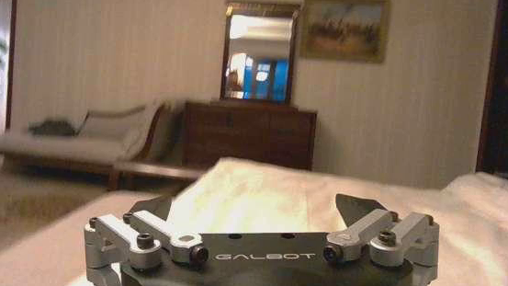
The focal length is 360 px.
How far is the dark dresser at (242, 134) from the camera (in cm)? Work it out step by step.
Actual span ≈ 110.6 cm
Edge pixels: (184, 133), (314, 136)
Apparent span = √((314 − 184)² + (136 − 133)²) = 130 px
Depth = focal length × actual span ÷ apparent span = 360 × 110.6 ÷ 130 = 306.3 cm
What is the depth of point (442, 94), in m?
3.31
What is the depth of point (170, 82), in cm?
360.8
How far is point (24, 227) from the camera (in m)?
2.26
